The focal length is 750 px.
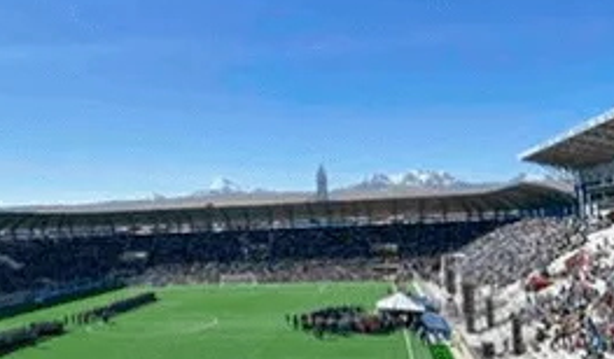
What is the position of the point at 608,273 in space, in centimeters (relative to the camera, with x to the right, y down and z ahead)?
(1518, 486, 3856)

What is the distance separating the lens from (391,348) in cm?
3758

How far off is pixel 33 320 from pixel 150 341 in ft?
44.7

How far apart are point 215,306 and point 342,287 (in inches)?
584

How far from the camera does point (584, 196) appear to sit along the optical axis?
70.6 m

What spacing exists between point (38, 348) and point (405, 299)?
20445 mm

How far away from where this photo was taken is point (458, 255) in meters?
71.3

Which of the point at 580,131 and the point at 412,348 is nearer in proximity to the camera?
the point at 412,348

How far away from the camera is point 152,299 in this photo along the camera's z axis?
61658 mm

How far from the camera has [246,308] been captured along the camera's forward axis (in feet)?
182

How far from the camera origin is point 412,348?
1474 inches

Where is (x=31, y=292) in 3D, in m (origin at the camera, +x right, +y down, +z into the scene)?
(-25.25, 10.43, 67.28)

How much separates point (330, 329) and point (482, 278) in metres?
15.0

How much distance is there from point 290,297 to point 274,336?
20.4m

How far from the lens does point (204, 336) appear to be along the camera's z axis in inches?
1686

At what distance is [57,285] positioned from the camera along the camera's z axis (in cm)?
7293

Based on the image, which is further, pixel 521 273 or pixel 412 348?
pixel 521 273

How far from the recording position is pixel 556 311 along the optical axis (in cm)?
3595

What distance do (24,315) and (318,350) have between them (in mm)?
27205

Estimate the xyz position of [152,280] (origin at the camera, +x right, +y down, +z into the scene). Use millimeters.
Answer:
(-16334, 10817, 78228)
